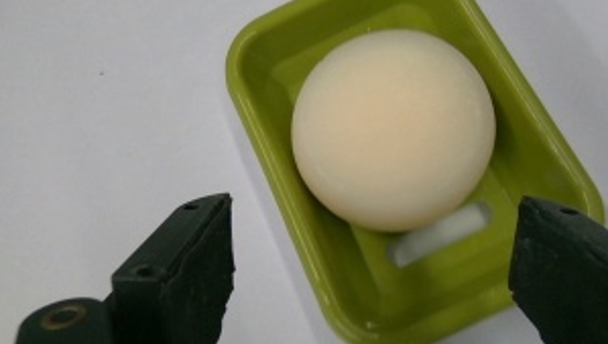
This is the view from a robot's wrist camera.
(1) The point at (139, 206) is how far from the camera?
Solution: 19.9 cm
(2) I want the one farther from the camera, the point at (423, 322) or the green dish near (265, 76).
Solution: the green dish near (265, 76)
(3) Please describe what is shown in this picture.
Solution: A smooth, pale, round ball rests in a green rectangular tray with a slot in its base, on a white surface between two dark gripper fingers.
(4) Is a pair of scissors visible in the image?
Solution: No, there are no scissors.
(5) Quick one: depth of the pale ball near (393, 139)?
Solution: 13.3 cm
